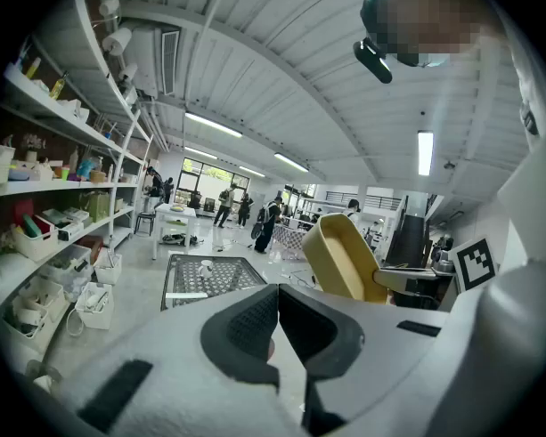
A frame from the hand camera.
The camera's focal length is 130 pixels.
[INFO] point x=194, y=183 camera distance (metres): 5.1
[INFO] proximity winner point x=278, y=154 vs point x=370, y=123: point x=370, y=123
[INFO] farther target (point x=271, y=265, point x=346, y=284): point x=271, y=265
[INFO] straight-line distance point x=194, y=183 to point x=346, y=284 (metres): 6.2
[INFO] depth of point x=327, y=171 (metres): 4.2
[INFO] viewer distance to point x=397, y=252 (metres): 4.0
